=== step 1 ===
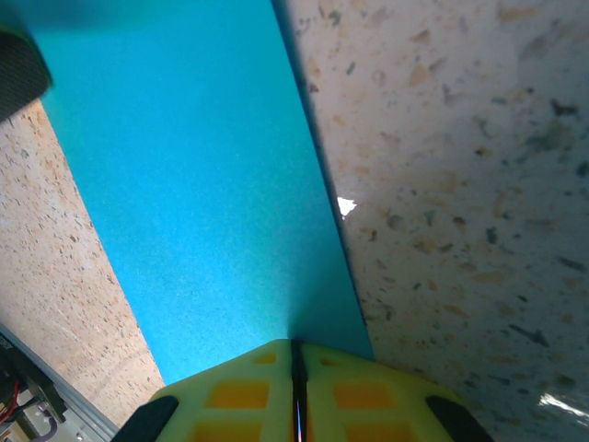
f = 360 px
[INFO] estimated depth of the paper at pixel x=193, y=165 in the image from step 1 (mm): 81
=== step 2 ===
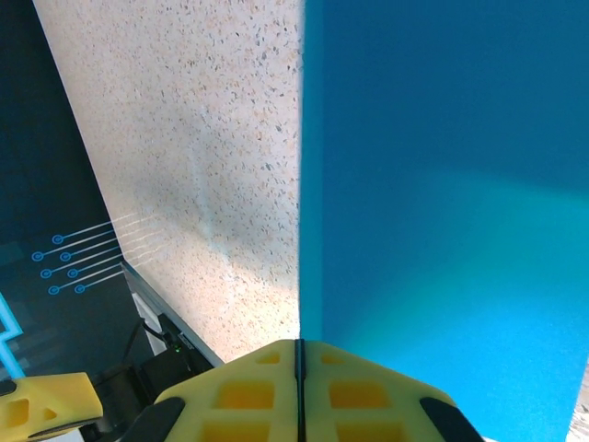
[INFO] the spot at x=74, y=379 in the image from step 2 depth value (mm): 181
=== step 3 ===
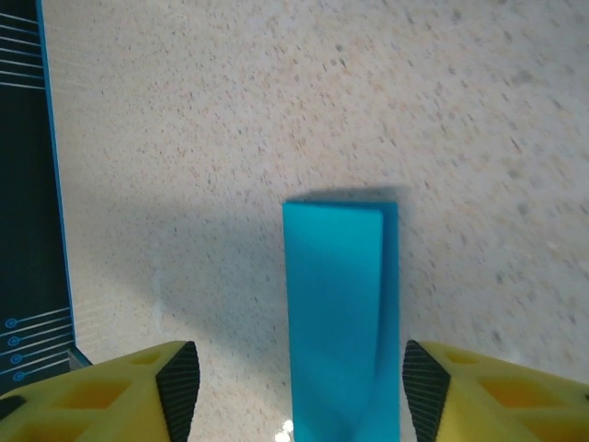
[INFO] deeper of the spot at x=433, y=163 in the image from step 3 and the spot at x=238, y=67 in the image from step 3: spot at x=238, y=67 in the image from step 3
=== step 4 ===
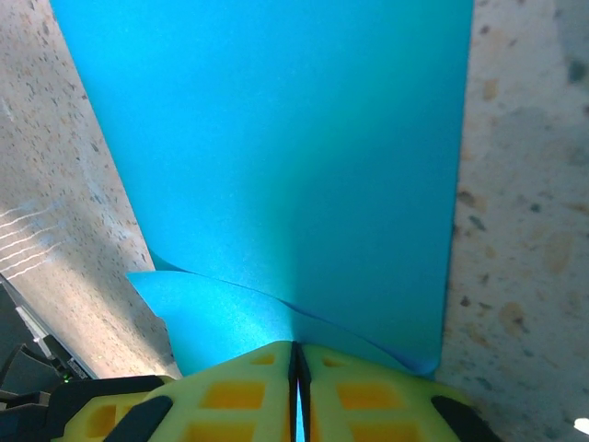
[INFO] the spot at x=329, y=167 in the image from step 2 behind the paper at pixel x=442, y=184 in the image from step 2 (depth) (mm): 41
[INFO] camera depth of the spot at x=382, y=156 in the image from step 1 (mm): 56
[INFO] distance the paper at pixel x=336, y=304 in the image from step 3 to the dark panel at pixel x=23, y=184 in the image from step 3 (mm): 680
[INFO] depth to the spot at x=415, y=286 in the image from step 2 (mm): 147
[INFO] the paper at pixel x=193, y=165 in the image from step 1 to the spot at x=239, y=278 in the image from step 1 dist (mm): 30
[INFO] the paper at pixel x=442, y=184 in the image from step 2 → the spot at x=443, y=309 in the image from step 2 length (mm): 51
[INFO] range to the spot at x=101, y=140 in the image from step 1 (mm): 100
